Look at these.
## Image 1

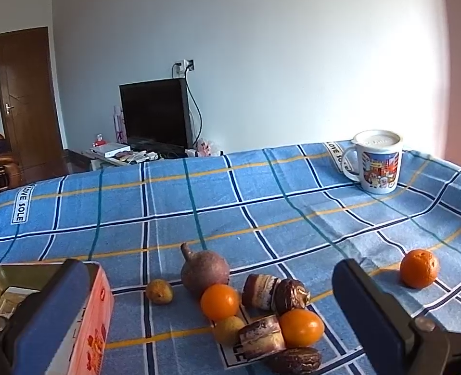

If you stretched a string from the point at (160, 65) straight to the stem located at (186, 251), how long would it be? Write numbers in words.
Seventy-eight inches.

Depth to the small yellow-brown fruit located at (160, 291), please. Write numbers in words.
Eleven inches.

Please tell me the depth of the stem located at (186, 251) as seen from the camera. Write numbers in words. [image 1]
Eleven inches.

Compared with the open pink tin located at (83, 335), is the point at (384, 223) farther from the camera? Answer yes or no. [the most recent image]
Yes.

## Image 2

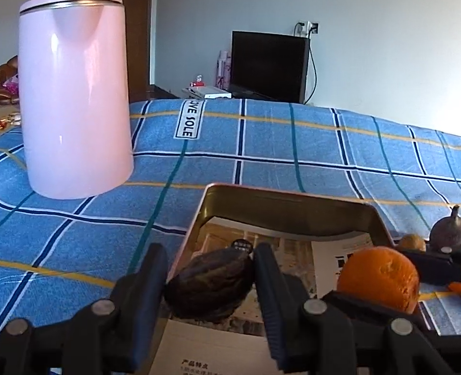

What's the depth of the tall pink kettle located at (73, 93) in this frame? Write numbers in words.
Ten inches.

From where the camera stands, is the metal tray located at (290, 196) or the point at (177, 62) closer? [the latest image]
The metal tray located at (290, 196).

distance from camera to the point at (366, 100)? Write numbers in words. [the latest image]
Fifty-six inches.

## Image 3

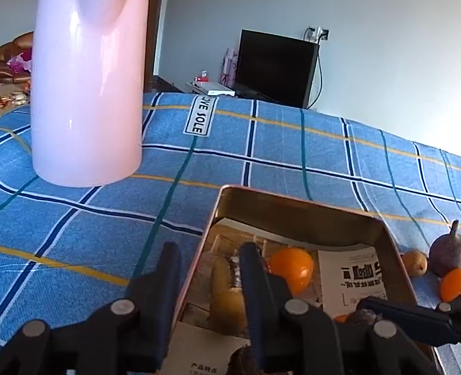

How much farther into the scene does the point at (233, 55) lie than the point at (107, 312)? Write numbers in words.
Eighty-seven inches.

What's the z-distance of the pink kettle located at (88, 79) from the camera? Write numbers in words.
Nine inches.

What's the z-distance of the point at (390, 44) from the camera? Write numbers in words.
Forty-nine inches.

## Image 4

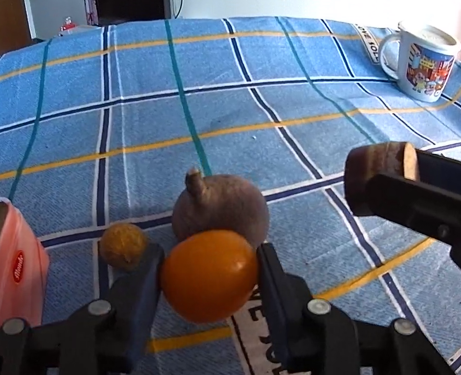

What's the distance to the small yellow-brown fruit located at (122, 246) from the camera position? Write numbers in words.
Six inches.

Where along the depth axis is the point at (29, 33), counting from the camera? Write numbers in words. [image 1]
One hundred twenty-three inches.

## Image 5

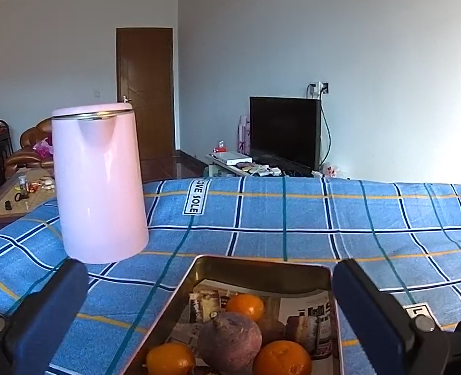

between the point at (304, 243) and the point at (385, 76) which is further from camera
The point at (385, 76).

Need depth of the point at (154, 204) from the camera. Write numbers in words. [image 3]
Eleven inches.

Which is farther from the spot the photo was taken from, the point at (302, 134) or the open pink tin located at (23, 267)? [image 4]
The point at (302, 134).

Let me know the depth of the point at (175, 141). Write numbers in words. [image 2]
Sixteen inches.

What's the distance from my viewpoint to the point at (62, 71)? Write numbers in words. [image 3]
Nine inches.

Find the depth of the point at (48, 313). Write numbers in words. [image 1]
Three inches.

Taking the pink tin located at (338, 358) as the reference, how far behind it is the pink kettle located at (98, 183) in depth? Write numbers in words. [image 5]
Seven inches.

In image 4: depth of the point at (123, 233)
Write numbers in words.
Six inches.

